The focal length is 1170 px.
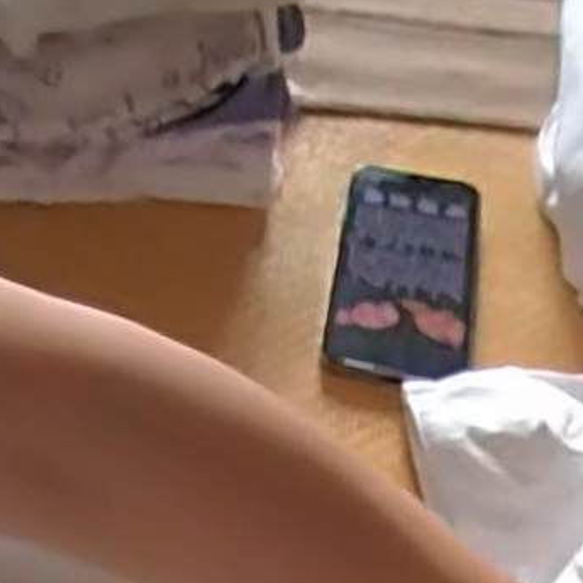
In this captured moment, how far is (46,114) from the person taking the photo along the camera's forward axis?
23.83 inches

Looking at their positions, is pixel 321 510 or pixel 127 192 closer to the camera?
pixel 321 510

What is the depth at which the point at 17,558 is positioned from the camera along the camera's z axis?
1.559ft

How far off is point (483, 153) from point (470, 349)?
0.16 meters

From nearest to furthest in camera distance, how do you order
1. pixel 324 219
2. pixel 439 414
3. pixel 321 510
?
pixel 321 510, pixel 439 414, pixel 324 219

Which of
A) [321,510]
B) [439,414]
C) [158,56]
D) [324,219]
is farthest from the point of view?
[324,219]

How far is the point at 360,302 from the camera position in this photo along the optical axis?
60.9 cm

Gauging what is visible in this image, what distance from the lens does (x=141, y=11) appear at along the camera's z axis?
0.58 meters

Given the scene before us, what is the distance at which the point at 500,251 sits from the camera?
0.66 m

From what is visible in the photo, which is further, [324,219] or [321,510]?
[324,219]

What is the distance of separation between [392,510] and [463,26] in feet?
1.89

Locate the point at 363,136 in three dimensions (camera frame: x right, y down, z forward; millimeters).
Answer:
(44, -95, 721)

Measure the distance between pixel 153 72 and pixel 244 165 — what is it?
77 mm

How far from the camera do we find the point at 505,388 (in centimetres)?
55.8

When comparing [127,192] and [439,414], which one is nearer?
[439,414]

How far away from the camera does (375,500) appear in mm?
298

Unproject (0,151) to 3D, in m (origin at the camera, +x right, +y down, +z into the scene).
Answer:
(-0.154, -0.074, 0.605)

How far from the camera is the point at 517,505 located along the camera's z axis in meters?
0.51

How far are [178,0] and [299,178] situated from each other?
0.481ft

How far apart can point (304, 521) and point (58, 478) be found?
6.1 cm

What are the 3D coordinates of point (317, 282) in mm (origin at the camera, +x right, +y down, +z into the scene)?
(14, -5, 625)

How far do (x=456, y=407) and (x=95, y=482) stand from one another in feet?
0.99

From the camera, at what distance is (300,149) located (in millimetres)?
702
